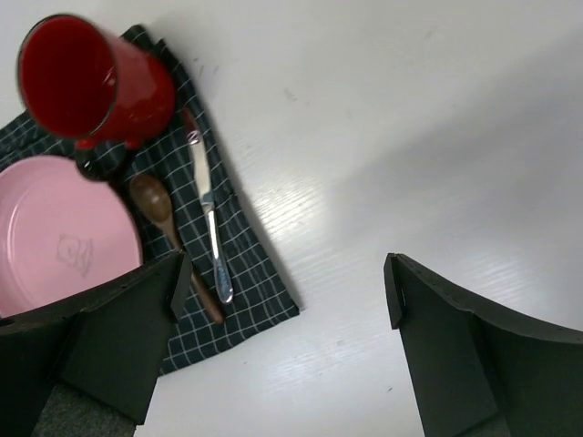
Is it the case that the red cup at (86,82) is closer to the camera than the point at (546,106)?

no

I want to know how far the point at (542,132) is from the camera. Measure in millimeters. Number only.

271

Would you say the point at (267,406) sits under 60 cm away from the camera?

yes

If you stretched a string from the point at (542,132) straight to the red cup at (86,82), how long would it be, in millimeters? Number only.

379

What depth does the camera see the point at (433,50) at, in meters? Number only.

0.280

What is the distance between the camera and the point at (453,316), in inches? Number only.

3.5

